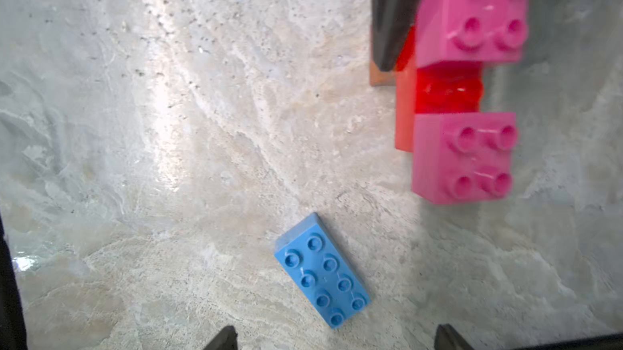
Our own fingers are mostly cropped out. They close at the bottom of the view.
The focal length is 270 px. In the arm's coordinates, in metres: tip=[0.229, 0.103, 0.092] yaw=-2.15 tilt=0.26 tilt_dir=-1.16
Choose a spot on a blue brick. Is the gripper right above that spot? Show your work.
Blue brick: pixel (322, 271)
Spot straight below the gripper: (316, 249)
Offset right in the image ≈ 0.004 m
Offset up in the image ≈ -0.014 m
Image right, in the arm's axes = (cos(yaw), sin(yaw)) = (cos(-2.15), sin(-2.15)) = (-0.547, -0.837)
Image up, in the arm's axes = (-sin(yaw), cos(yaw)) = (0.837, -0.547)
Move = offset right · image right + offset up · image up = 0.004 · (-0.547, -0.837) + (-0.014) · (0.837, -0.547) = (-0.014, 0.004) m
Goal = tip + move = (0.229, 0.103) + (-0.014, 0.004) = (0.215, 0.107) m
Distance to move = √((-0.014)² + 0.004²) = 0.015 m
Lined up (within 0.02 m)? 0.015 < 0.02, so yes
